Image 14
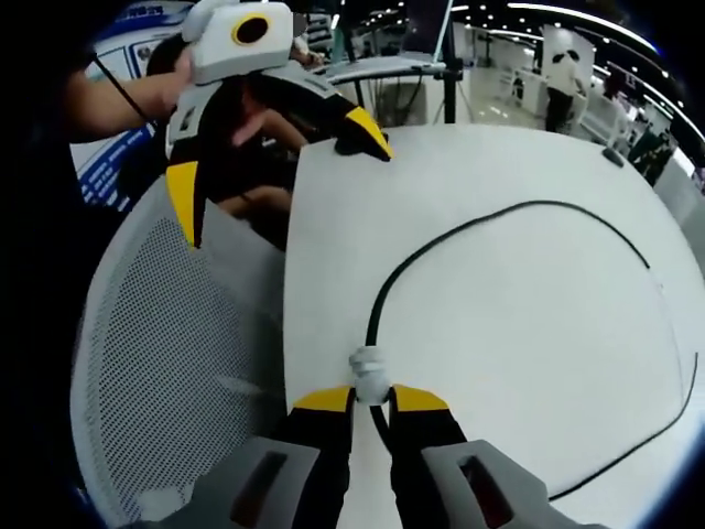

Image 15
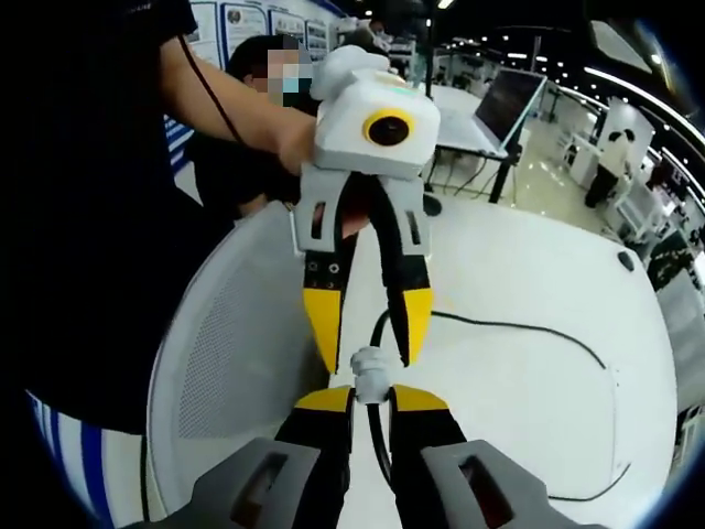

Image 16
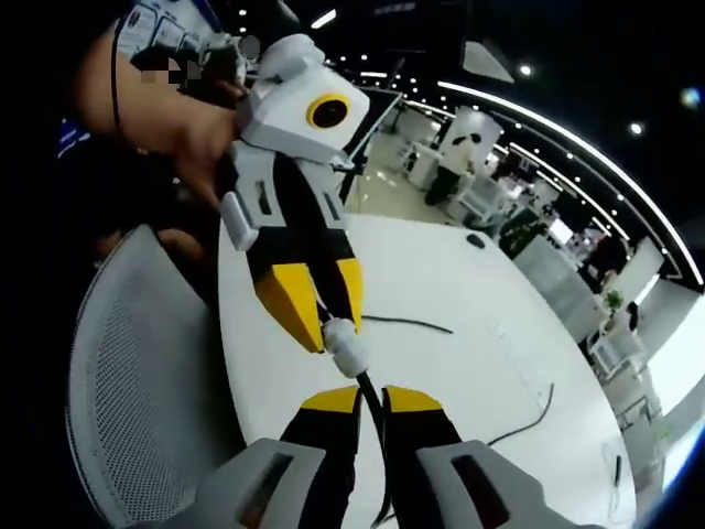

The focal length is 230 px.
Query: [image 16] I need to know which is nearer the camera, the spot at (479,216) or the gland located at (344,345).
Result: I'd say the gland located at (344,345).
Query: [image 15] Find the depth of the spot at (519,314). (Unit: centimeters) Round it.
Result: About 34 centimeters from the camera.
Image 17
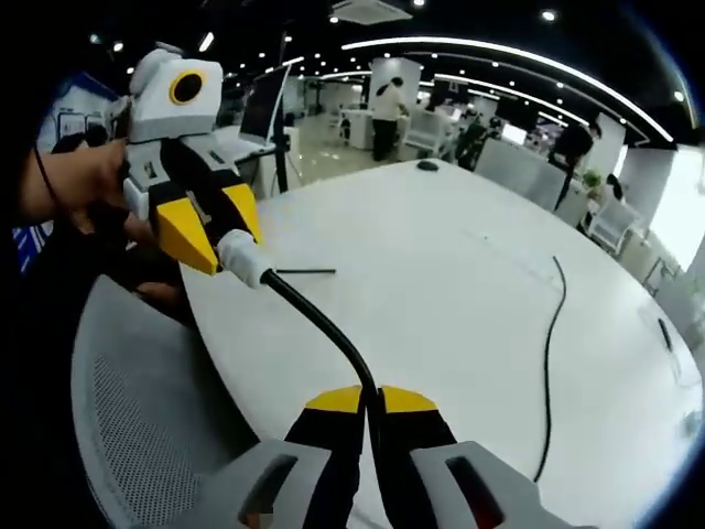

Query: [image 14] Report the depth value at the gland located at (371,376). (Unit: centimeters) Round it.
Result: Somewhere near 11 centimeters.
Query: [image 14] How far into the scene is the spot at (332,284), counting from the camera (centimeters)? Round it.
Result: The camera is 24 centimeters from the spot at (332,284).
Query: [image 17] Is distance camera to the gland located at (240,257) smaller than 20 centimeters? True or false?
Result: true
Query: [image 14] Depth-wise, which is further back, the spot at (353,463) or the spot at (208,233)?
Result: The spot at (208,233).
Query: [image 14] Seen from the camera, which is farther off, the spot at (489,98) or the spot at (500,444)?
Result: It's the spot at (489,98).
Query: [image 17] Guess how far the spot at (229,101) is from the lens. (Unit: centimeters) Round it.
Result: Its depth is about 344 centimeters.
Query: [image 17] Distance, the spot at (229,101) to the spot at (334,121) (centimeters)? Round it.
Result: Just about 249 centimeters.
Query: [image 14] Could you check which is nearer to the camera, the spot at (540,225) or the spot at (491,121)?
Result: The spot at (540,225) is closest.
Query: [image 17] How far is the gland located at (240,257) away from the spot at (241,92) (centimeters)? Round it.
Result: Close to 587 centimeters.
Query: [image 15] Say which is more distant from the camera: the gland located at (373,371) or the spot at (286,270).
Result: The spot at (286,270) is further away.
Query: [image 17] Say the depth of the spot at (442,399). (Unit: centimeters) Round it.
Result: The spot at (442,399) sits about 24 centimeters away.
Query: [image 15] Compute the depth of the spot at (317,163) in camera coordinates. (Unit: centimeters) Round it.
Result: That's 13 centimeters.
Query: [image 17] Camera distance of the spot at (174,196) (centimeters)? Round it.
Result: It's about 9 centimeters away.
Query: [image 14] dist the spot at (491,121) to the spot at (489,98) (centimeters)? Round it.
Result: The distance is about 138 centimeters.
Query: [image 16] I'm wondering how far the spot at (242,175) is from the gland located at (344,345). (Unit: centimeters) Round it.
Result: Straight line: 11 centimeters.
